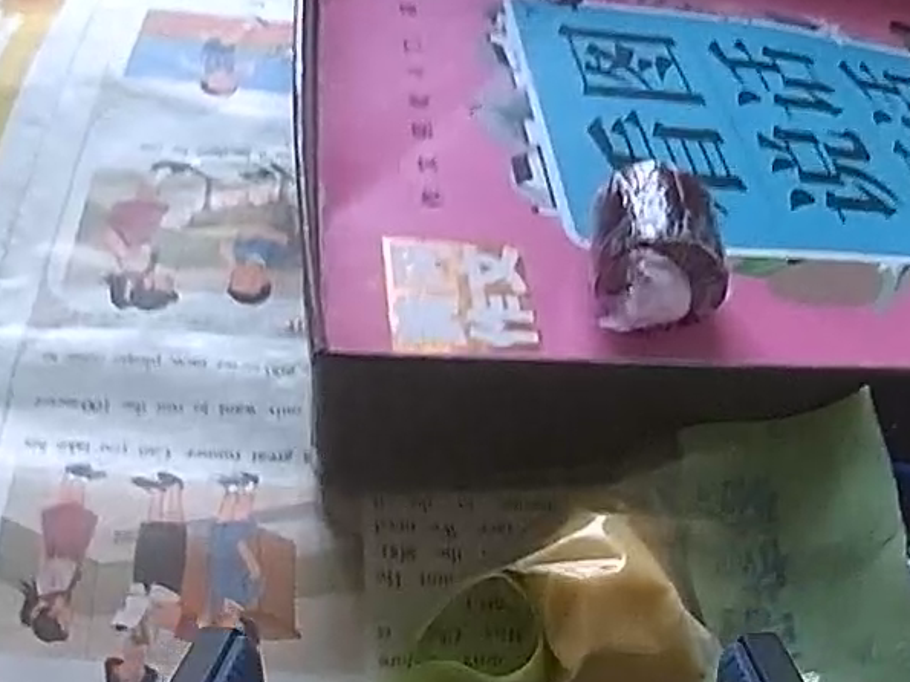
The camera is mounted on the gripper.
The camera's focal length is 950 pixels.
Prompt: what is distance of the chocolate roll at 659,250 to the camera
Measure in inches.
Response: 7.3

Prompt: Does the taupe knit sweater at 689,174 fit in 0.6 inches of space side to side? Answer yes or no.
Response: Not in the image

